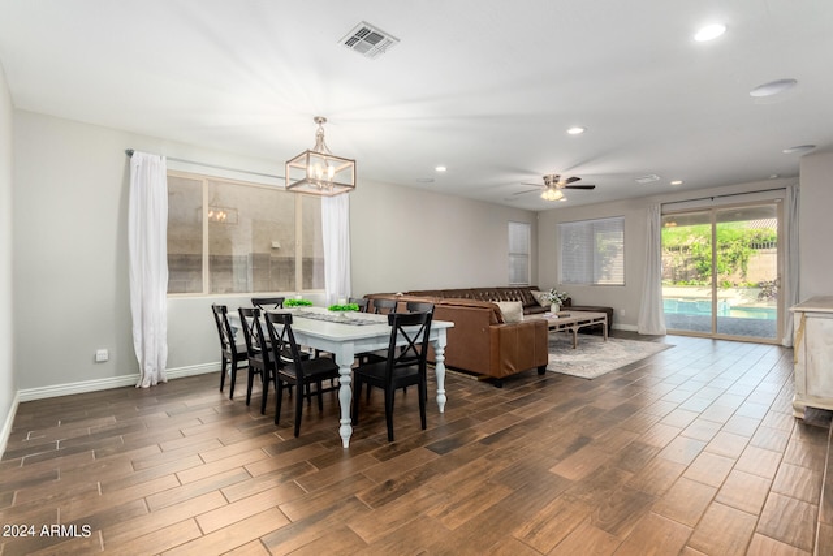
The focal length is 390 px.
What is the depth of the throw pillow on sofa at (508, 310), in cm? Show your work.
Opposite edges: (493, 303), (522, 302)
Real size ≈ 32.2 cm
Size in the image = √((522 − 493)² + (303 − 302)²) = 29 px
Depth = focal length × real size ÷ size in the image = 390 × 32.2 ÷ 29 = 433.0 cm
